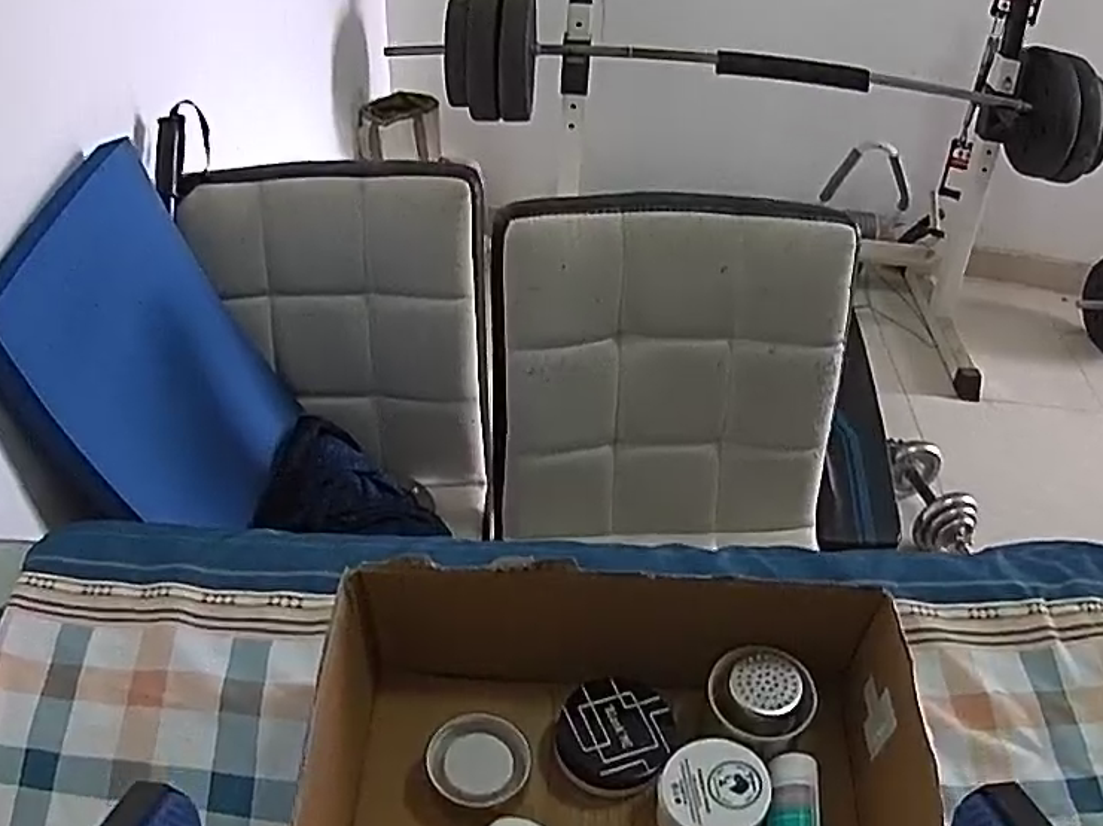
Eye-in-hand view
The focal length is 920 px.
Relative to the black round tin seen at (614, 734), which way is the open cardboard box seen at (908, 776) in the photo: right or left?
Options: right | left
right
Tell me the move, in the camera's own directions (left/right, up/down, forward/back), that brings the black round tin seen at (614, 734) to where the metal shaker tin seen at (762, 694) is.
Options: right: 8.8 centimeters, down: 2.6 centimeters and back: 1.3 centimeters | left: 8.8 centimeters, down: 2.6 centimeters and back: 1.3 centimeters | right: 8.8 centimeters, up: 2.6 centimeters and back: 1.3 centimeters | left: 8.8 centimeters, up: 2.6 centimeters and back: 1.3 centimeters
right: 8.8 centimeters, up: 2.6 centimeters and back: 1.3 centimeters
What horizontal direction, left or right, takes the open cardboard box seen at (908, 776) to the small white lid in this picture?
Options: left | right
left
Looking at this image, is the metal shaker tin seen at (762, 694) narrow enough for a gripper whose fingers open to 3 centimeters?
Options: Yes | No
No
